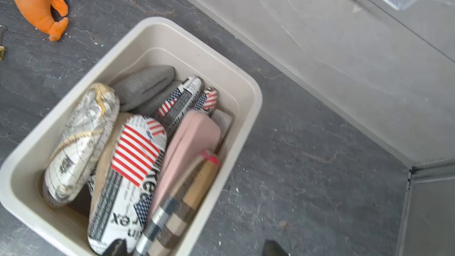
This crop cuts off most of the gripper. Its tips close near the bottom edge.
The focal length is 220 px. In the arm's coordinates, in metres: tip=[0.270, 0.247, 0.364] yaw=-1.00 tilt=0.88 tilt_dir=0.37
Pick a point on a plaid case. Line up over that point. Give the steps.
Plaid case: pixel (175, 214)
Where the gripper would land: (163, 233)
Error right in the image ≈ 0.012 m
Error up in the image ≈ 0.019 m
Image right, in the arm's axes = (cos(yaw), sin(yaw)) = (cos(-1.00), sin(-1.00)) = (0.540, -0.841)
Image up, in the arm's axes = (-sin(yaw), cos(yaw)) = (0.841, 0.540)
Move = error right × image right + error up × image up = 0.012 × (0.540, -0.841) + 0.019 × (0.841, 0.540) = (0.022, 0.000) m
Target = tip + move = (0.270, 0.247) + (0.022, 0.000) = (0.292, 0.247) m
Length of the move = √(0.022² + 0.000²) = 0.022 m
Lined up to begin with (within 0.02 m)? 0.022 ≥ 0.02, so no
